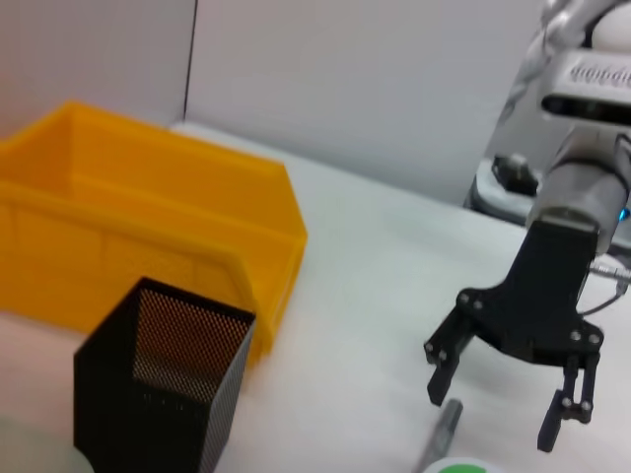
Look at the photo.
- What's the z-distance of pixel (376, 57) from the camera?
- It's about 73 cm away.
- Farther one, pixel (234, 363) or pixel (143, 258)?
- Pixel (143, 258) is further.
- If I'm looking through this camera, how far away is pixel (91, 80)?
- It's roughly 56 cm from the lens.
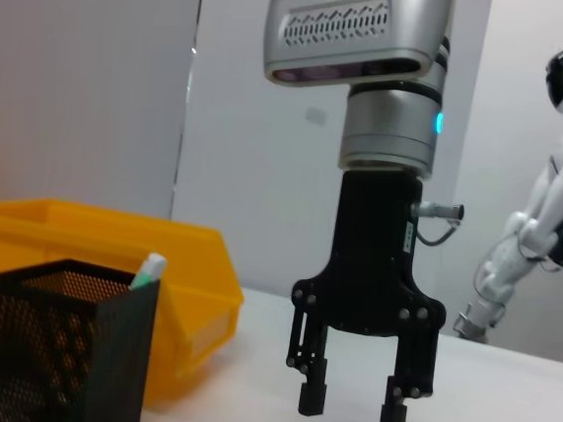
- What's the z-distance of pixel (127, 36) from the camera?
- It's about 72 cm away.
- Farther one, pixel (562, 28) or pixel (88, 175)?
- Pixel (562, 28) is further.
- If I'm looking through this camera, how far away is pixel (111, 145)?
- It's roughly 73 cm from the lens.
